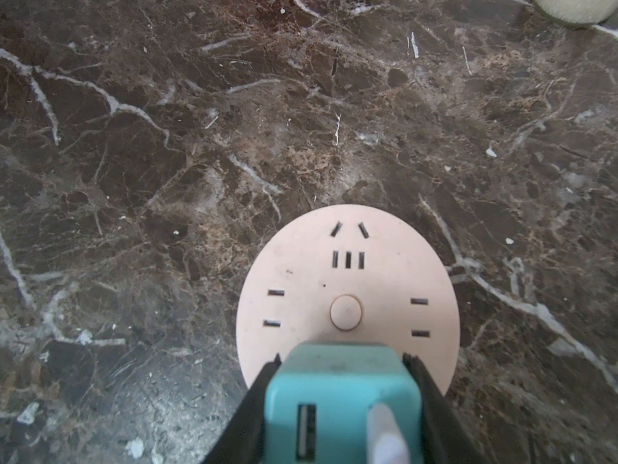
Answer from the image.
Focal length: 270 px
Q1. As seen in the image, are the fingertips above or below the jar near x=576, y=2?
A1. below

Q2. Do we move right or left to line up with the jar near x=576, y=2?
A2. right

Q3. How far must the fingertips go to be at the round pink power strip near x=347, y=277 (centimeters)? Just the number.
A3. 4.2

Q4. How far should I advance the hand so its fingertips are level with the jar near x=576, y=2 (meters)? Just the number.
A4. 0.187

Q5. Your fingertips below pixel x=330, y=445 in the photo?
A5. no

